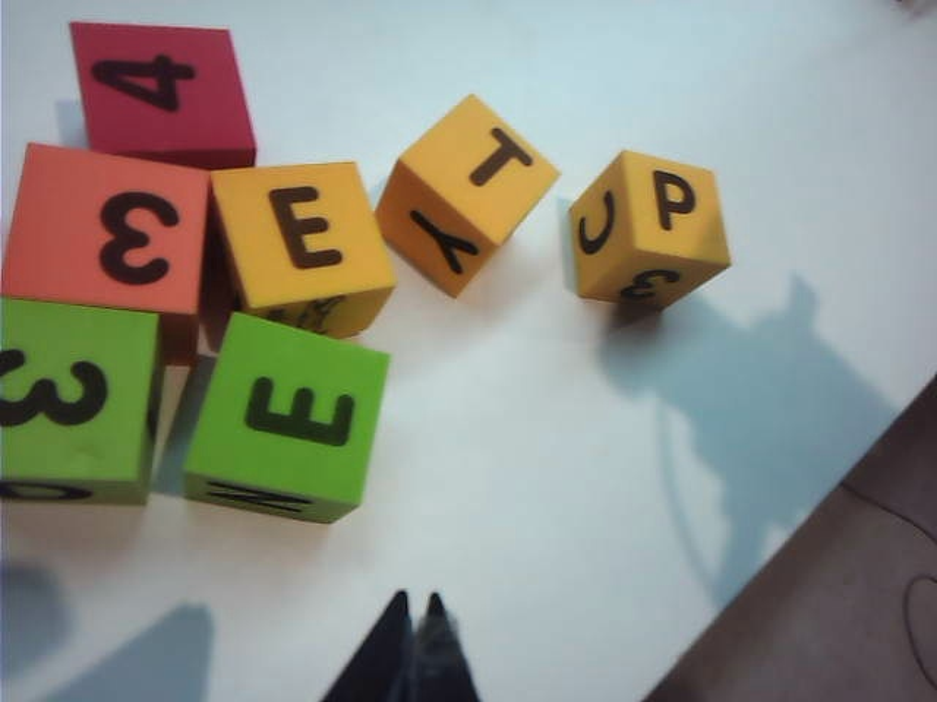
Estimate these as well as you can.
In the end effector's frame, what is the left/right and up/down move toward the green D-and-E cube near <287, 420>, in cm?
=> Left 5.0 centimetres and down 3.5 centimetres
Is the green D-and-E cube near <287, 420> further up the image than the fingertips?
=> Yes
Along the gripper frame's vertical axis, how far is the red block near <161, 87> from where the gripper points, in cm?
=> Up 4.9 centimetres
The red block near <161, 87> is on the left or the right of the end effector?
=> Left
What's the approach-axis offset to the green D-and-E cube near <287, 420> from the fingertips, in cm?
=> 10.0 centimetres
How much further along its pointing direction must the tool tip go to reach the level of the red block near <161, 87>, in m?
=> 0.170 metres
